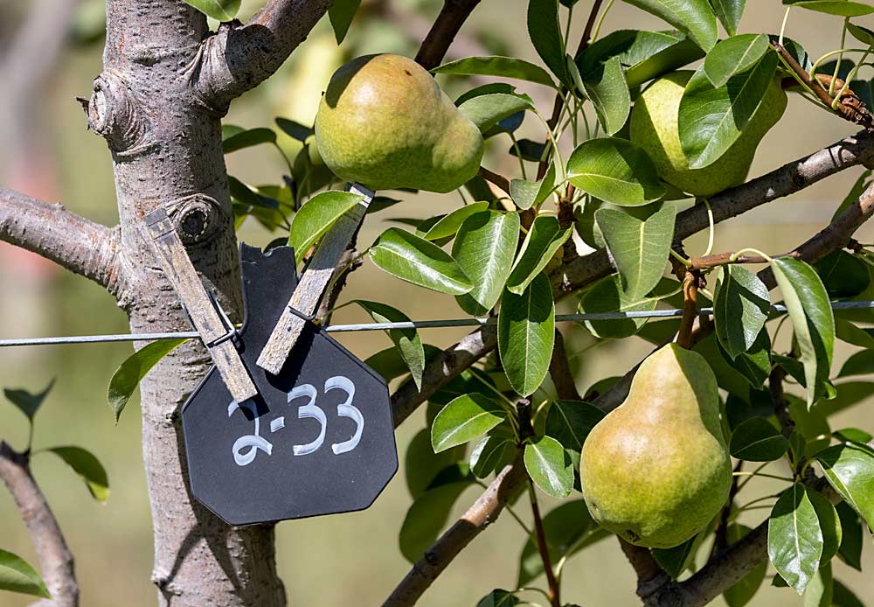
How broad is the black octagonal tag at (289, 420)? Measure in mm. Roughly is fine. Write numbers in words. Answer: eighty-four millimetres
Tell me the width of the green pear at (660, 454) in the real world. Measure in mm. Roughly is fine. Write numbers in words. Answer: fifty-eight millimetres
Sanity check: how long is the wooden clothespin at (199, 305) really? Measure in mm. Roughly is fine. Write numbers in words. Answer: eighty-six millimetres
